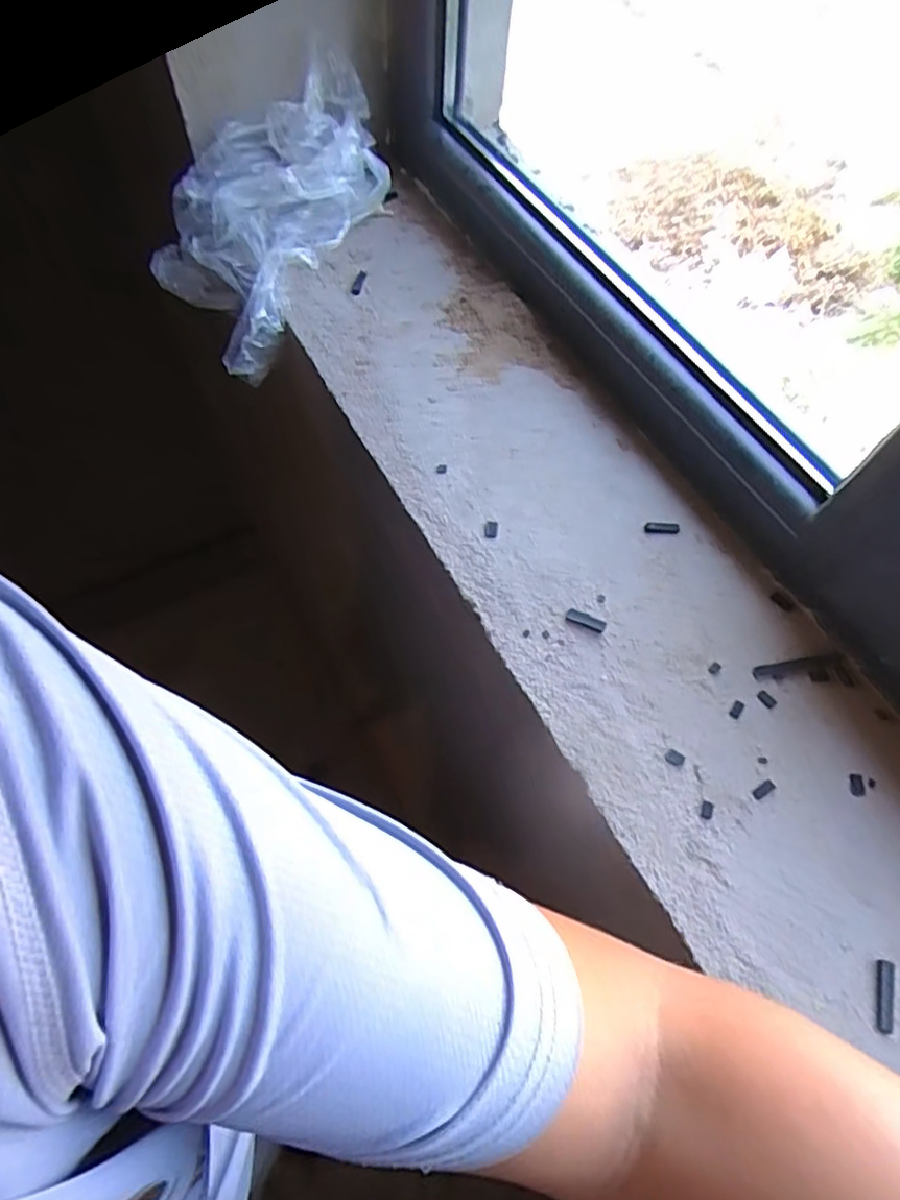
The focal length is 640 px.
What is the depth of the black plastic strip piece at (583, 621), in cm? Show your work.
Edges: (565, 613), (605, 628)
Actual size ≈ 3.3 cm
Apparent size = √((605 - 565)² + (628 - 613)²) = 43 px
Depth = focal length · actual size / apparent size = 640 · 3.3 / 43 = 49.1 cm
